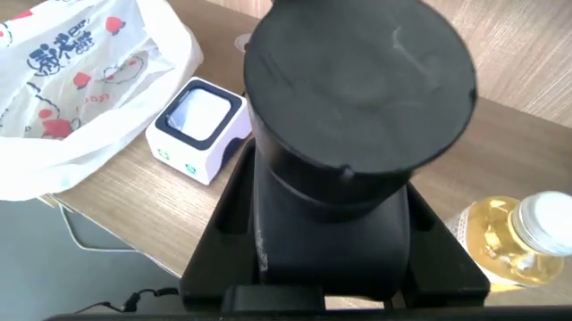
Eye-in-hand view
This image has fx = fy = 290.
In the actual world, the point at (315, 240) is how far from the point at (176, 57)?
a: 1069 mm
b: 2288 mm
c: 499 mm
c: 499 mm
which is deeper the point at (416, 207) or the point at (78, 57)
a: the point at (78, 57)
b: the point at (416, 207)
a: the point at (78, 57)
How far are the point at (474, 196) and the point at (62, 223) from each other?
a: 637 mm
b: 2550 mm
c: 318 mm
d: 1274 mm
d: 1274 mm
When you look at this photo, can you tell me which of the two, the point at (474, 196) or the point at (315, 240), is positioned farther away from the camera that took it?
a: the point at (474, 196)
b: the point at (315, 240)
a: the point at (474, 196)
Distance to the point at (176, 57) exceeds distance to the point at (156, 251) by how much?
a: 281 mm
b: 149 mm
b: 149 mm
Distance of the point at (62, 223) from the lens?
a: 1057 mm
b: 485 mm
a: 1057 mm
